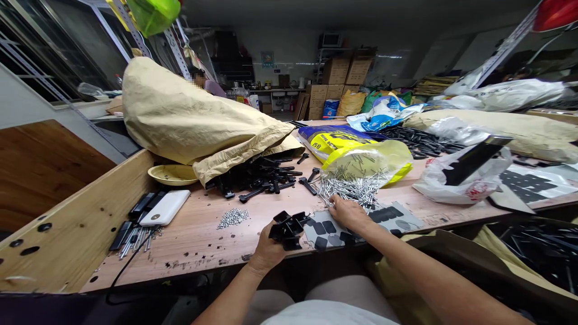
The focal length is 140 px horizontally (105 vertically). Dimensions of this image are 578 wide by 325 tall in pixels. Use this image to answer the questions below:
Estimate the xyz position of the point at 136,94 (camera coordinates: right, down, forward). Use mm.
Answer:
(-475, -288, 461)

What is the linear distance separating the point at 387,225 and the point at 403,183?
26.9 cm

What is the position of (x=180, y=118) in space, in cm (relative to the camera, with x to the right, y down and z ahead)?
(-32.4, -17.8, 45.0)

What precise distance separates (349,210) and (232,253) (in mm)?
311

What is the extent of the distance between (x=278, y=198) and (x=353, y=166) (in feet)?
1.289

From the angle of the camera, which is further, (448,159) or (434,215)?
(448,159)

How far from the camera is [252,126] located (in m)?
0.444

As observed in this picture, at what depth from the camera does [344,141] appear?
0.545 m

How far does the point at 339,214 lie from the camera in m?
0.361

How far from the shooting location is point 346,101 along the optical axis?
2.085 m

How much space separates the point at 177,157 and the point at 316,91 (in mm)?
2514

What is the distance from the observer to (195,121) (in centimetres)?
44.5

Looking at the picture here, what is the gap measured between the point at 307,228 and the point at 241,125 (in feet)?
1.453

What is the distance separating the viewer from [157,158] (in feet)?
1.791

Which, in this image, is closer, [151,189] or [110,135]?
[151,189]

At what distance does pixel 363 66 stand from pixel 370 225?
2.733 m

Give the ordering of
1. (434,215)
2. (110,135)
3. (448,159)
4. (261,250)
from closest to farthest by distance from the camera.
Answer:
1. (261,250)
2. (434,215)
3. (448,159)
4. (110,135)

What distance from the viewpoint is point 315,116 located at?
2.772m

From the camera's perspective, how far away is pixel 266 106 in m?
3.574

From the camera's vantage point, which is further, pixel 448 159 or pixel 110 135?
pixel 110 135

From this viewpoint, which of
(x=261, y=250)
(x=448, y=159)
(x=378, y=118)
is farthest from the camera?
(x=378, y=118)

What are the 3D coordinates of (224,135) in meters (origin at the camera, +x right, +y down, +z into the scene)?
(-0.176, -0.103, 0.433)

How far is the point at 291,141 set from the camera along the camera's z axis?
0.691 meters
